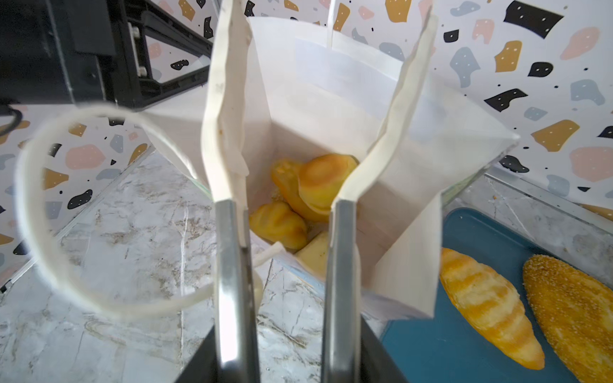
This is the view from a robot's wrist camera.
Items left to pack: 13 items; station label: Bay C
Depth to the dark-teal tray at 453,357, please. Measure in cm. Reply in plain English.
From the lens, the dark-teal tray at 453,357 is about 31.7 centimeters away.
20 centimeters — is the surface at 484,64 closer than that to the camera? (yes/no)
No
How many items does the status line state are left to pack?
The status line states that 13 items are left to pack.
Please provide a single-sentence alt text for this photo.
A gripper is positioned at an open white bag holding yellow-orange items, beside a tray of bread-like items.
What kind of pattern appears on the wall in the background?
Scattered irregular multicoloured patches, resembling terrazzo
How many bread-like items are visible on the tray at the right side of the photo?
Two
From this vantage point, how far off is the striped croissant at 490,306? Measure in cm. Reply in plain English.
The striped croissant at 490,306 appears at a camera distance of 29.8 centimeters.
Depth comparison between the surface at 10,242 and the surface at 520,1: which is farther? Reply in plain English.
As for the surface at 10,242 and the surface at 520,1, the farther away is the surface at 10,242.
